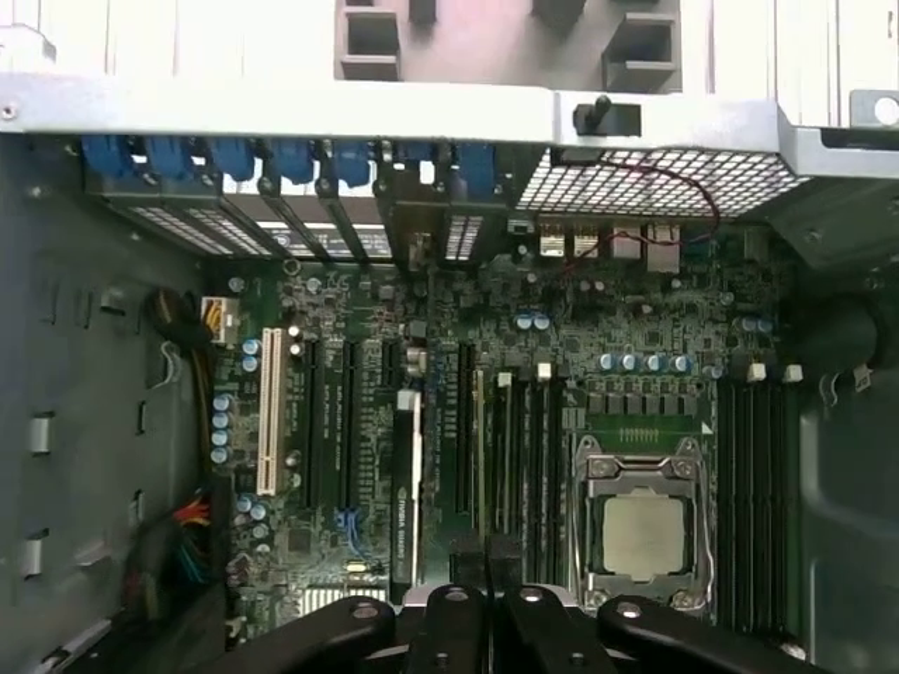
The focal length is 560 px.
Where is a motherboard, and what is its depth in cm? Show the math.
Location: (528, 396)
Edges: (213, 446), (745, 421)
Span in the image = √((745 − 213)² + (446 − 421)²) = 533 px
True span ≈ 28.7 cm
Depth = focal length × true span / span in the image = 560 × 28.7 / 533 = 30.2 cm
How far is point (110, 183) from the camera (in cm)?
19.0
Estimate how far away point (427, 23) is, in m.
0.326
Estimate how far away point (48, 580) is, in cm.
18.2
